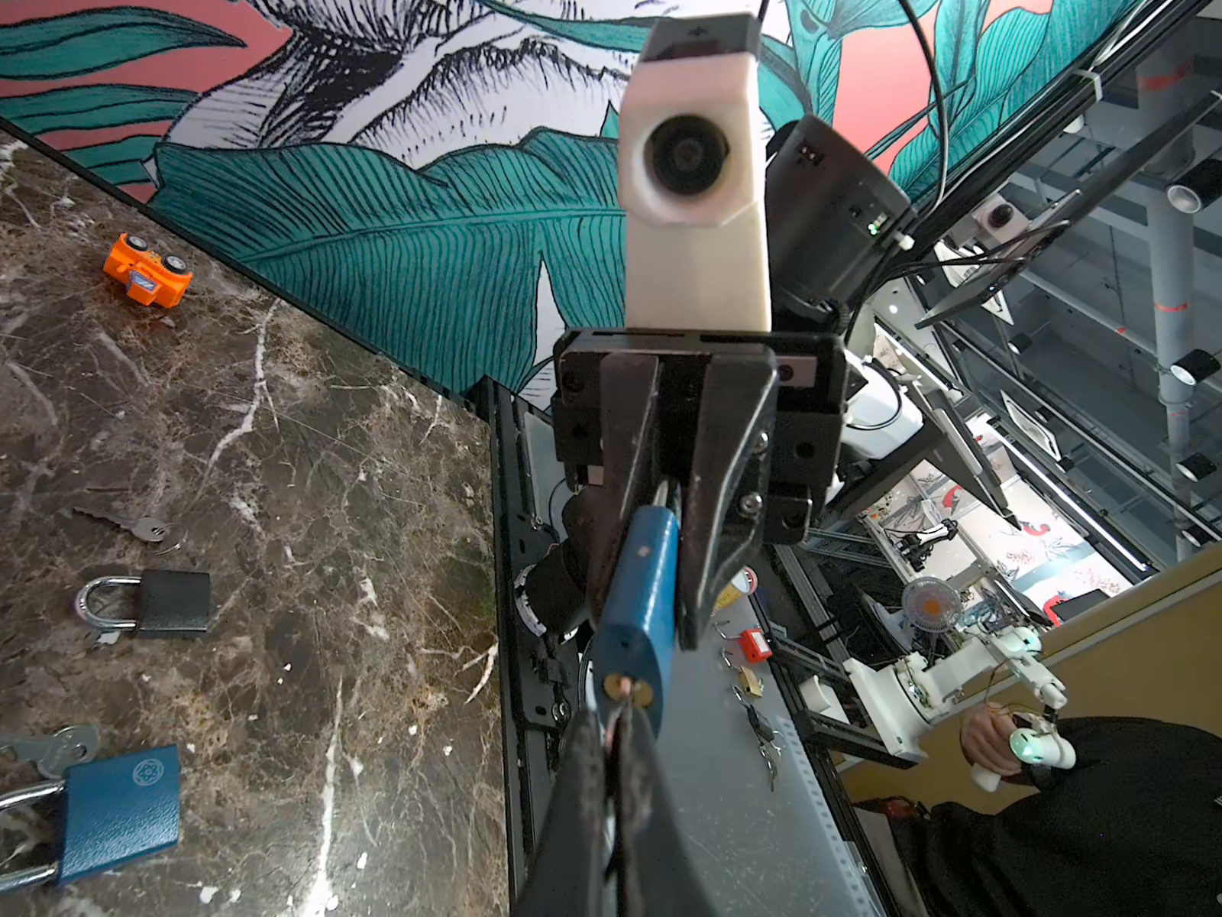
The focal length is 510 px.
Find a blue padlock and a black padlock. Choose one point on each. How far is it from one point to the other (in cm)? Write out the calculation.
Blue padlock: pixel (121, 794), depth ≈ 20.4 cm
Black padlock: pixel (172, 603), depth ≈ 25.8 cm
Offset across the image ≈ 6.1 cm
Depth offset = 25.8 − 20.4 = 5.4 cm
Distance = √(offset across the image² + depth offset²) = √(6.1² + 5.4²) = 8.1 cm
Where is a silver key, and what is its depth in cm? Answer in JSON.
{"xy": [147, 526], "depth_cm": 27.7}
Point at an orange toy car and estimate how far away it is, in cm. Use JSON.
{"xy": [157, 278], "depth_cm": 35.5}
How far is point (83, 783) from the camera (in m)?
0.199
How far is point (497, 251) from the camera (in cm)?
57.2
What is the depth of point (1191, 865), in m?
0.636
